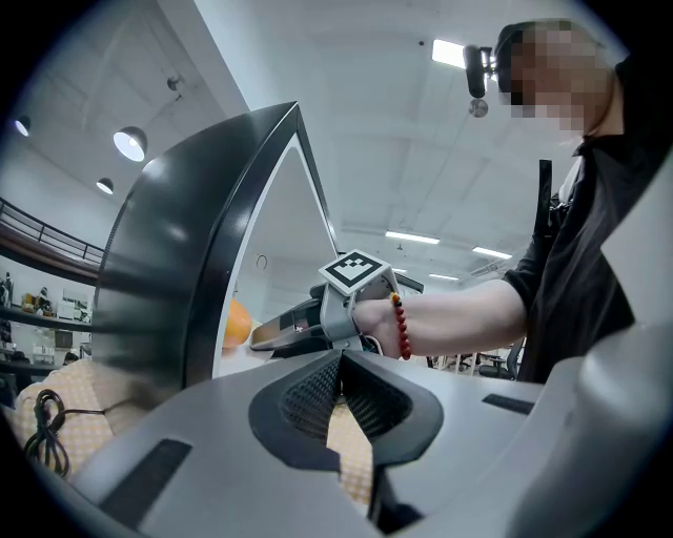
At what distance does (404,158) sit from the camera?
7.533 feet

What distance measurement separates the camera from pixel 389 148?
7.239ft

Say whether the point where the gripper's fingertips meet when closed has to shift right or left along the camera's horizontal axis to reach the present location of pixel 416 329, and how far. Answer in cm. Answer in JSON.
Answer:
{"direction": "right", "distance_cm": 7.7}

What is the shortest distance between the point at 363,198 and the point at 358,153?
1.084 meters

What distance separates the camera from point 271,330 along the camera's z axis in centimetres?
17.6

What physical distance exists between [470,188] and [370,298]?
3.704 metres

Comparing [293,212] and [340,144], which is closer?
[293,212]

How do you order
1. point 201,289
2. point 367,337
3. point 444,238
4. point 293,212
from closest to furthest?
point 201,289, point 367,337, point 293,212, point 444,238

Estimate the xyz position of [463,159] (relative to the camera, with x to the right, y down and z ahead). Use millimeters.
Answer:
(2083, -1851, 1916)

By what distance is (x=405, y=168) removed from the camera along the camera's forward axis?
2.482 metres

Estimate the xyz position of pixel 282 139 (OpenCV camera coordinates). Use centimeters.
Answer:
(-4.6, -10.8, 10.5)

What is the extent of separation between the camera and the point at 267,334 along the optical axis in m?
0.175

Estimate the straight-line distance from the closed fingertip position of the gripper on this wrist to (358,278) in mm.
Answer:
76

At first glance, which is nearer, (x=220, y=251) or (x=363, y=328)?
(x=220, y=251)

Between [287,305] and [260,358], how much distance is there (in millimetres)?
289

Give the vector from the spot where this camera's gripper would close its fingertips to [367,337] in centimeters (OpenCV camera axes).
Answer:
(2.1, 1.6, 4.2)

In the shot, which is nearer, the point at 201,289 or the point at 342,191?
the point at 201,289

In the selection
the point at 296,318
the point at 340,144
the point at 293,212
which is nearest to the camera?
the point at 296,318

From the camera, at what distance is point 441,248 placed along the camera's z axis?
4319 mm

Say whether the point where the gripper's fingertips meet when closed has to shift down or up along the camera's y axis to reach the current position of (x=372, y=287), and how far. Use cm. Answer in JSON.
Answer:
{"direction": "up", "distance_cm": 3.3}

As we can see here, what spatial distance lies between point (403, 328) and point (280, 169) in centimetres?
22.3

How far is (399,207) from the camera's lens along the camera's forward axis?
3.413m

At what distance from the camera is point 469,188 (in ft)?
7.742

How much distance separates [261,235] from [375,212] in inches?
150.52

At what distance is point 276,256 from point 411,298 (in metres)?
0.422

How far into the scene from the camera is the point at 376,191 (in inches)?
124.05

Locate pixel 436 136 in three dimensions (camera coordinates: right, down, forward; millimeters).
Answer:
(1502, -2045, 1755)
